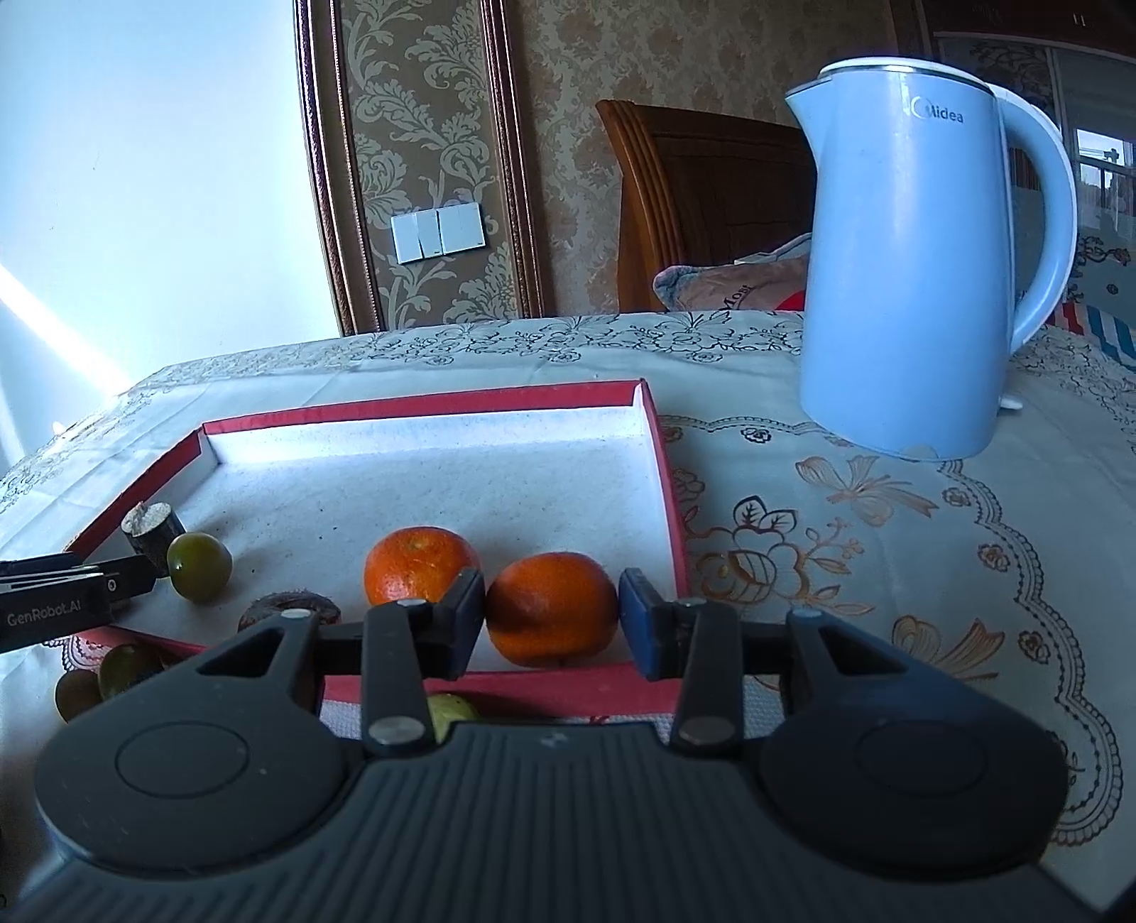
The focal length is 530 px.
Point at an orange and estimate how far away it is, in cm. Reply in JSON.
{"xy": [550, 607], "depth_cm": 12.7}
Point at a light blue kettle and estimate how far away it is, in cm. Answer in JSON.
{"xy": [913, 319], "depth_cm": 23.4}
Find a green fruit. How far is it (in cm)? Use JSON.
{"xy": [199, 562], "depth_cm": 20.5}
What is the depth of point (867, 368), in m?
0.263
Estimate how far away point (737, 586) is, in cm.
19.8
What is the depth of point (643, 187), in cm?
102.8
